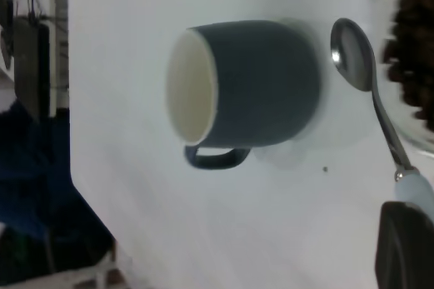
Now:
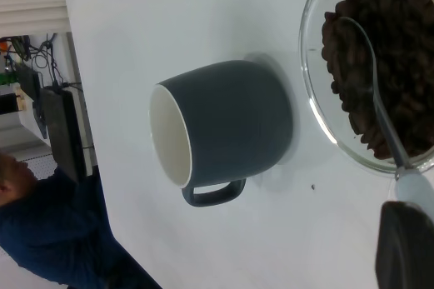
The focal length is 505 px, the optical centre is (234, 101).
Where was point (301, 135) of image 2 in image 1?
[326, 113]
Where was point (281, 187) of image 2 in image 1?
[288, 164]
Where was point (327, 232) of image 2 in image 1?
[332, 218]
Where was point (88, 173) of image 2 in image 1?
[51, 114]
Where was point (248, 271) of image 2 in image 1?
[226, 243]
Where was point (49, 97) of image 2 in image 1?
[22, 28]
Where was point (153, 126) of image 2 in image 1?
[168, 74]
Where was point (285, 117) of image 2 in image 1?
[313, 92]
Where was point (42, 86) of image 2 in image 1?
[16, 14]
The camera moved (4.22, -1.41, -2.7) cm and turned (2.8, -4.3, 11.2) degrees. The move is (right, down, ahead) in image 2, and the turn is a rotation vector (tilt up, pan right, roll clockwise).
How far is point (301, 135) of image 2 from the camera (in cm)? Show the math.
Match in image 1: (326, 113)
Lens distortion: small
Without the rotation = (326, 113) rotated by (-2.8, 4.3, -11.2) degrees = (369, 116)
Parallax in x = 369 - 301 = 68 px
Pixels from centre = 369 - 234 = 135 px
Depth = (focal length * move right - pixels from centre * move ahead) / parallax = (505 * 4.22 - 135 * (-2.7)) / 68 = (2131.1 - (-364.5)) / 68 = 2495.6 / 68 = 36.7 cm
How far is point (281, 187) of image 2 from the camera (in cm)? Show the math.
Match in image 1: (288, 164)
Lens distortion: small
Without the rotation = (288, 164) rotated by (-2.8, 4.3, -11.2) degrees = (341, 174)
Parallax in x = 341 - 281 = 60 px
Pixels from centre = 341 - 234 = 107 px
Depth = (focal length * move right - pixels from centre * move ahead) / parallax = (505 * 4.22 - 107 * (-2.7)) / 60 = (2131.1 - (-288.9)) / 60 = 2420 / 60 = 40.3 cm
